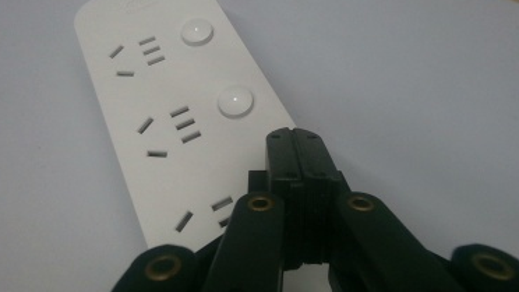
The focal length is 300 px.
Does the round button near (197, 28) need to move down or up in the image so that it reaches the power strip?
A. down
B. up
A. down
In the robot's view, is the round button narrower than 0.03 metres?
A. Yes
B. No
A. Yes
